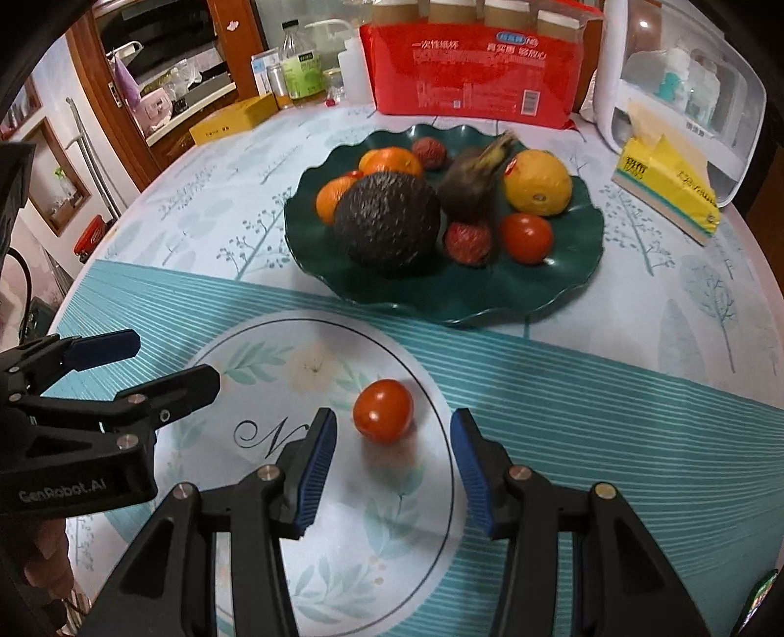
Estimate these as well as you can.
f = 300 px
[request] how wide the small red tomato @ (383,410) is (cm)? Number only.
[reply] 2.9
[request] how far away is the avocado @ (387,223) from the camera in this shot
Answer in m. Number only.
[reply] 0.146
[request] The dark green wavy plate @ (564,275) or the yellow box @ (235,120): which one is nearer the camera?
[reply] dark green wavy plate
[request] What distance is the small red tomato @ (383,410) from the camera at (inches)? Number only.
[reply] 5.0
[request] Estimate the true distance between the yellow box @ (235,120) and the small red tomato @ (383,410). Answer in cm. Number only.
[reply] 59.6
